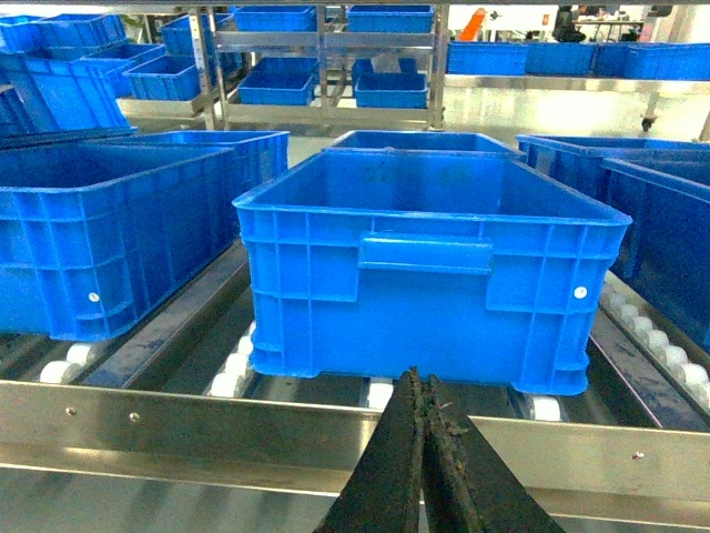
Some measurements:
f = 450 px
[INFO] the spot at pixel (256, 264) camera distance: 37.5 centimeters.
[INFO] the spot at pixel (338, 161) z distance from camera: 72.6 centimeters.
[INFO] farther of the spot at pixel (663, 422) and the spot at pixel (57, 103): The spot at pixel (57, 103).
